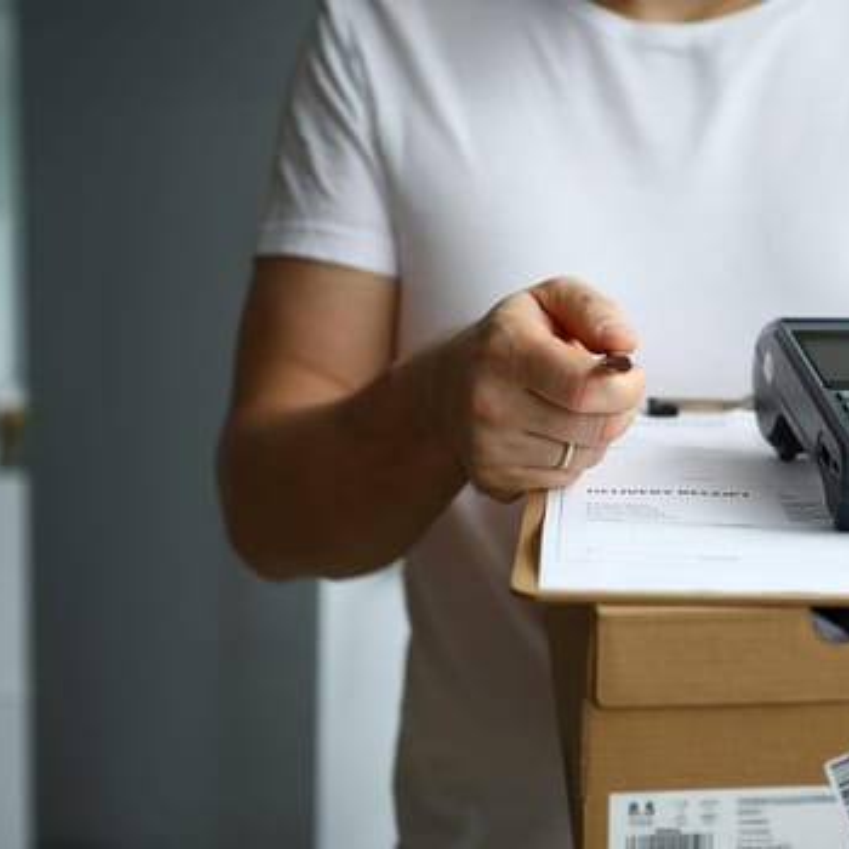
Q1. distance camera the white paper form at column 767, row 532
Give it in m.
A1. approximately 0.847 m

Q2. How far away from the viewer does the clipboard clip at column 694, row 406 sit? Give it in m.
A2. approximately 1.084 m

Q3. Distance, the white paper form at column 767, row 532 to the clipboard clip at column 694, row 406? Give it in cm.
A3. approximately 24.3 cm

